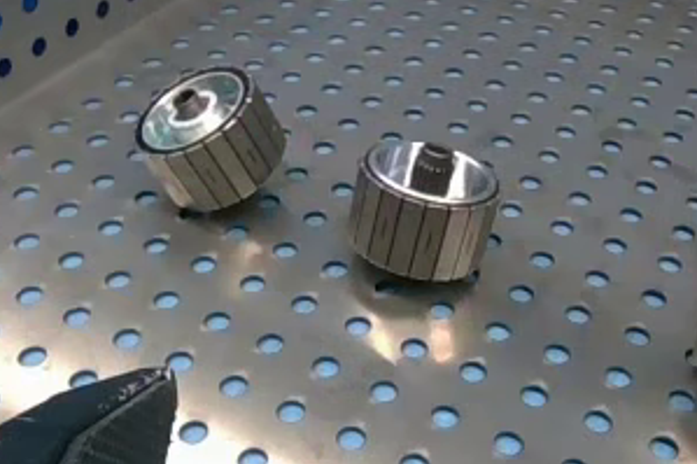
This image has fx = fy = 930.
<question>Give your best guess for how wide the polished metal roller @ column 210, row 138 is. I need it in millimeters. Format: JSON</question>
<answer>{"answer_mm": 38}</answer>
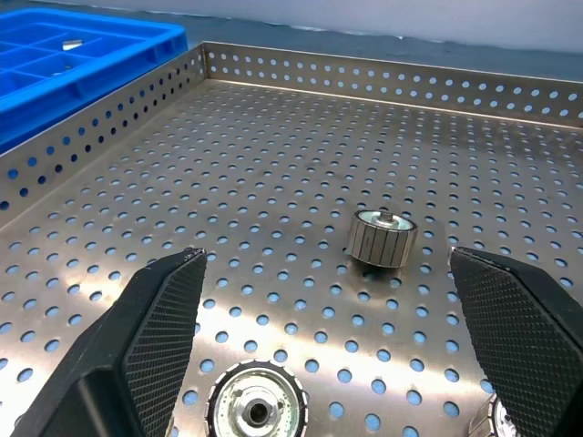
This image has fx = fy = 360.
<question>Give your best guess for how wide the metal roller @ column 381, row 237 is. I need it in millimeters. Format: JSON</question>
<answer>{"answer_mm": 35}</answer>
